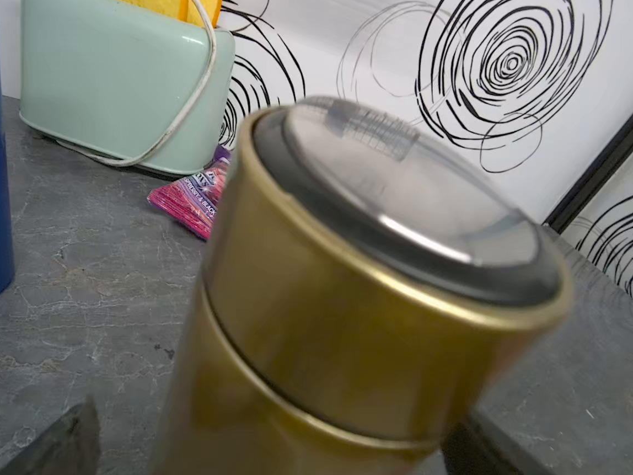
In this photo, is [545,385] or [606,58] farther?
[606,58]

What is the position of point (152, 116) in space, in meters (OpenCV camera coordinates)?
(-0.177, -0.122, 0.367)

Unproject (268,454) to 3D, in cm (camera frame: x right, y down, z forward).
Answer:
(-1.1, 4.3, 8.2)

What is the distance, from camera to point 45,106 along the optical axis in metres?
0.361

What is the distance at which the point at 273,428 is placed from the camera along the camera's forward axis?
0.077 meters

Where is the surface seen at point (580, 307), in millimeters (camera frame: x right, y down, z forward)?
(381, 92, 612)

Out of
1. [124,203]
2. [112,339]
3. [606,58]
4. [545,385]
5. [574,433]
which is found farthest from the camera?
[606,58]

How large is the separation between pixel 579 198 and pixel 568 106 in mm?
207

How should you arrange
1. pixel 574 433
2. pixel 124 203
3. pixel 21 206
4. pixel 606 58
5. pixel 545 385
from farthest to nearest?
pixel 606 58 → pixel 545 385 → pixel 574 433 → pixel 124 203 → pixel 21 206

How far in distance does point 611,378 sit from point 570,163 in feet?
1.522

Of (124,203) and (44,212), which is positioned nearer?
(44,212)

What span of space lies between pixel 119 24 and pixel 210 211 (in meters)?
0.194

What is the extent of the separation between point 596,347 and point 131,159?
24.22 inches

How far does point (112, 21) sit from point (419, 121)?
1.666ft

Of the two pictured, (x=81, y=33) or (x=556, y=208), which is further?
(x=556, y=208)

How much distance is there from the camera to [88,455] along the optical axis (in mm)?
86

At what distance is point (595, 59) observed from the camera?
68.2 cm

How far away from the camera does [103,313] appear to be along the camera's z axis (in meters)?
0.271

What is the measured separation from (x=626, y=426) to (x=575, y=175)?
543 millimetres

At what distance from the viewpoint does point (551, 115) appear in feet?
2.400

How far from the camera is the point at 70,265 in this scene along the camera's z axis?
290mm

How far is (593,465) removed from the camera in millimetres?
375

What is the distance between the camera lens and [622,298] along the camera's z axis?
0.695 metres
